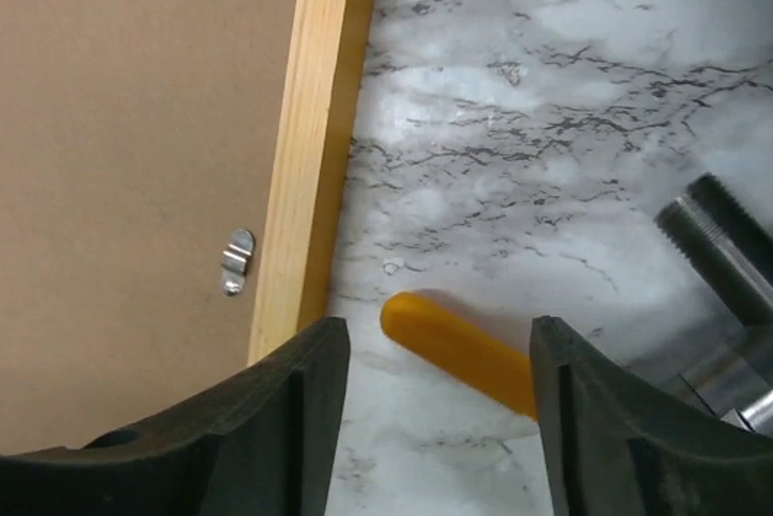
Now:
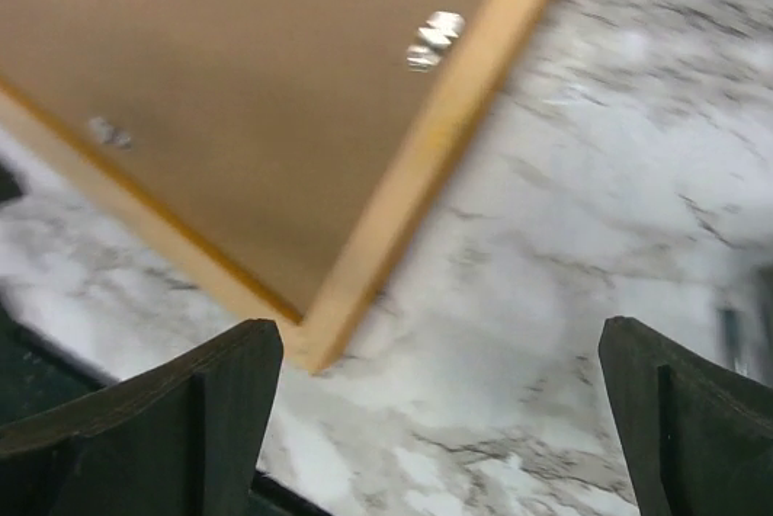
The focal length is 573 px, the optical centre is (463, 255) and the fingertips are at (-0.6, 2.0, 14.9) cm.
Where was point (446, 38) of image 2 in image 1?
[243, 258]
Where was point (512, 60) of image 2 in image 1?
[327, 253]
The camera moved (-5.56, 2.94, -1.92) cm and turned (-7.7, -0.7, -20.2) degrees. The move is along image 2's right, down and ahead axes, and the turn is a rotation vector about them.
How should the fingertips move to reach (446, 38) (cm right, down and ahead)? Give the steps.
In image 1: (243, 258)
Lens distortion: small
Corrected for the turn = (243, 258) rotated by (7.7, 0.7, 20.2) degrees = (273, 106)
Parallax in x = 273 - 446 = -173 px
Pixels from centre = 273 - 463 = -190 px
Depth = (focal length × move right - pixels from centre × move ahead) / parallax = (573 × (-5.56) - (-190) × (-1.92)) / (-173) = (-3185.88 - 364.8) / (-173) = -3550.68 / (-173) = 20.5 cm
Right of the camera = (x - centre x) × depth / focal length = (446 - 463) × 20.5 / 573 = -0.6 cm
Down from the camera = (y - centre y) × depth / focal length = (38 - 255) × 20.5 / 573 = -7.8 cm
Offset = (right, down, depth) - fingertips = (-0.6, -7.8, 20.5) - (-0.6, 2.0, 14.9) = (0.0, -9.8, 5.6) cm
Between the fingers? no
